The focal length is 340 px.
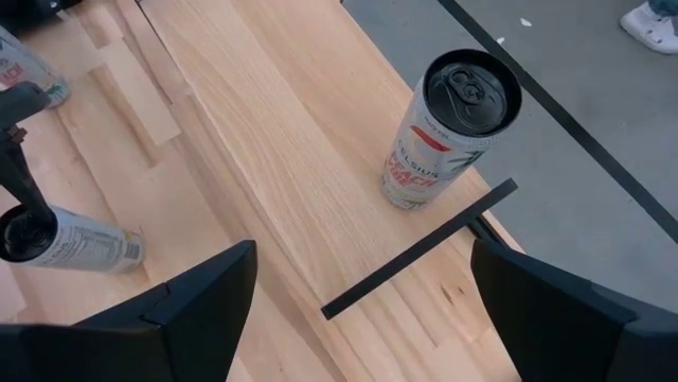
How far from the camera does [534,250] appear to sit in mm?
1287

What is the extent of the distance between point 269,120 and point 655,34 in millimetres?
2081

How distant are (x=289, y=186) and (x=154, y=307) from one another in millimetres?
269

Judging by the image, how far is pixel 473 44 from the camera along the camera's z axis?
1571 mm

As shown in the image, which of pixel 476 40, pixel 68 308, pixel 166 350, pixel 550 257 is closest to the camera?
pixel 166 350

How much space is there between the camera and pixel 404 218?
0.324 meters

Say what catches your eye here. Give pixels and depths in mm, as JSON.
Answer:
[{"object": "white can", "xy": [450, 127], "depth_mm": 179}]

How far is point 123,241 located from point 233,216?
0.132m

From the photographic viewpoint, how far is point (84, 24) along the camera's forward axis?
0.557m

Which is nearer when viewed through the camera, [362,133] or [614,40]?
[362,133]

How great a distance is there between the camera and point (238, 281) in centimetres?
9.1

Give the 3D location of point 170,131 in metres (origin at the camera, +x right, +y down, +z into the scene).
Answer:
(-0.243, -0.091, 0.505)

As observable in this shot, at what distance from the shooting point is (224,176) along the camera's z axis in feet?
1.598

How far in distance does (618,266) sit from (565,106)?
26.92 inches

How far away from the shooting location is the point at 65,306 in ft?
1.412

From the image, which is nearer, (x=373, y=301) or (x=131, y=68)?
(x=373, y=301)

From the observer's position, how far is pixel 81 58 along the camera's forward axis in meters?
0.538

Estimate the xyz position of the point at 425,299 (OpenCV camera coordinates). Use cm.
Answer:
(11.6, 13.7, 44.5)
